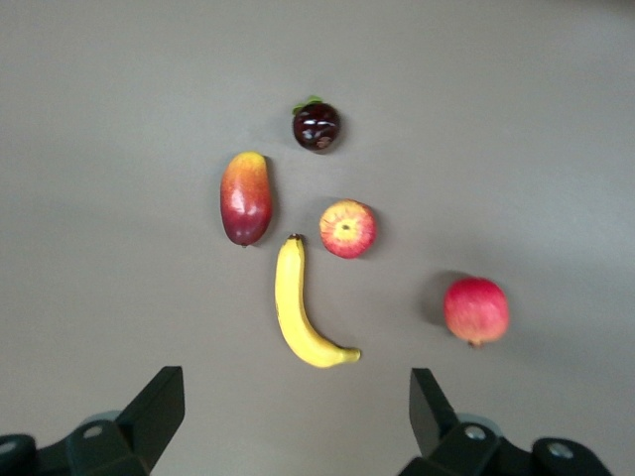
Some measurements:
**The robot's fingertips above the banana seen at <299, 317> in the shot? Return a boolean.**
False

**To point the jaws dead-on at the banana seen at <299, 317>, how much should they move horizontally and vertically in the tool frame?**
Left by 1.9 cm; down by 6.8 cm

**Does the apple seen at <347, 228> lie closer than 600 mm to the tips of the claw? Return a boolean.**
True

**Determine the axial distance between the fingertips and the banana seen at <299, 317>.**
34.1 cm

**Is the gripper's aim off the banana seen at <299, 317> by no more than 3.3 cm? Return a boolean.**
False

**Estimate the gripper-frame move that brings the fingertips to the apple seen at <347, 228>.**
Right by 4.2 cm; up by 5.3 cm; forward by 29.8 cm

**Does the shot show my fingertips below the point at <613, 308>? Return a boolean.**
True

